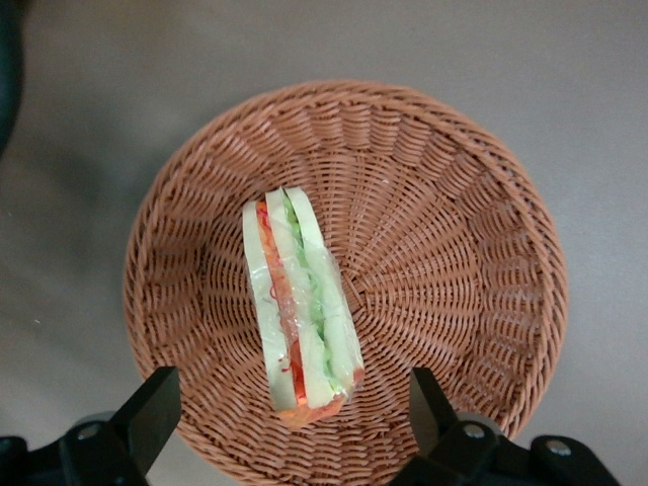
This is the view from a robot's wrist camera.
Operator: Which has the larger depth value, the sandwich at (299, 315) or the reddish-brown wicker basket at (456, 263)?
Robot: That would be the reddish-brown wicker basket.
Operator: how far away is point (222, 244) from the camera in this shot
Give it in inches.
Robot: I'd estimate 12 in.
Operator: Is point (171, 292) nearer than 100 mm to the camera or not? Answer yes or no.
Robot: No.
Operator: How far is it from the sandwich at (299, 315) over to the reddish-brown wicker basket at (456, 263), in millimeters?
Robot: I get 135 mm.
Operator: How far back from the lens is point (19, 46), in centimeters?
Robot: That's 30 cm.
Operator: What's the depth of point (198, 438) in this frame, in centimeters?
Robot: It's about 28 cm away.
